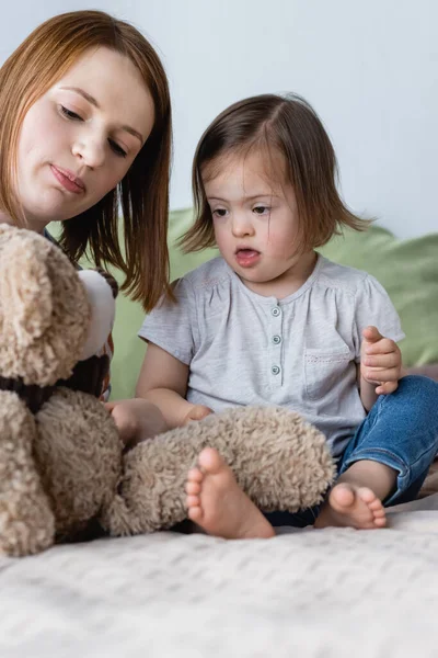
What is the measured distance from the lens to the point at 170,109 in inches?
46.9

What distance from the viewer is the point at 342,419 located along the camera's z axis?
1.18 meters

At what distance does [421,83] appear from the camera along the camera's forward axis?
1913 mm

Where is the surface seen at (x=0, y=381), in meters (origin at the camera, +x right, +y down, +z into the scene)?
(-0.17, 0.04, 0.65)

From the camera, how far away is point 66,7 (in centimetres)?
213

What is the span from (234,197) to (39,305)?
1.95ft

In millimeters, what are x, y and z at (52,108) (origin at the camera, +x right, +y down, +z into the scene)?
(-206, -272, 1023)

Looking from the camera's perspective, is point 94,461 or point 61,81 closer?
point 94,461

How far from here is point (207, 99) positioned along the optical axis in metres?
2.17

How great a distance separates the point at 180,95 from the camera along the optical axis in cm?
221

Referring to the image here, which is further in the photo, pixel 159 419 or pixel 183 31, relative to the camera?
pixel 183 31

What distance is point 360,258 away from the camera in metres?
1.62

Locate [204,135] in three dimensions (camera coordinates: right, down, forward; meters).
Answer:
(-0.02, -0.29, 1.23)

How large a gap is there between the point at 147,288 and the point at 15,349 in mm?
616

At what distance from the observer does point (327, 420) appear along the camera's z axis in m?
1.16

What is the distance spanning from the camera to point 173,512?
725 mm

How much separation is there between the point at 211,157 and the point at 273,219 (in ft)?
0.42

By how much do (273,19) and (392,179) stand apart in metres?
0.50

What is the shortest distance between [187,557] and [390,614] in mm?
178

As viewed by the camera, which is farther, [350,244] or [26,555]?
[350,244]

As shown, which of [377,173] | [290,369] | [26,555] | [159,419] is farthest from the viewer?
[377,173]

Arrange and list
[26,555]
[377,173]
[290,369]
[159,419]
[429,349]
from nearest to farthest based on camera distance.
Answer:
[26,555], [159,419], [290,369], [429,349], [377,173]

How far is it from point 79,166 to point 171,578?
0.60 m
